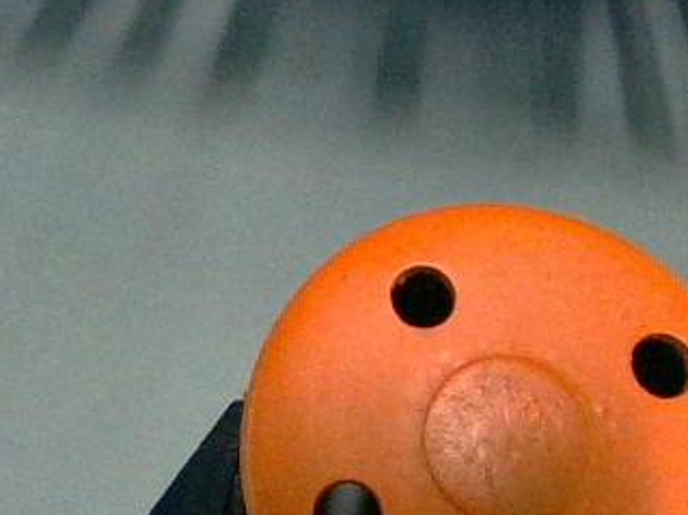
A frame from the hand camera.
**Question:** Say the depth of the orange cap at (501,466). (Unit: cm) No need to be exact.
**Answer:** 7 centimetres

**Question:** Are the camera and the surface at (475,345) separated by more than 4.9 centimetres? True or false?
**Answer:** true

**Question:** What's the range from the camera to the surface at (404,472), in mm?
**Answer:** 70 millimetres

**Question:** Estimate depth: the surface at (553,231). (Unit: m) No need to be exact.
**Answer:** 0.08 metres

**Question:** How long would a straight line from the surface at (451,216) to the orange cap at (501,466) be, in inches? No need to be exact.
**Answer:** 1 inch

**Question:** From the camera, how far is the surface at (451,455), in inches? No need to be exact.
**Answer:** 3 inches

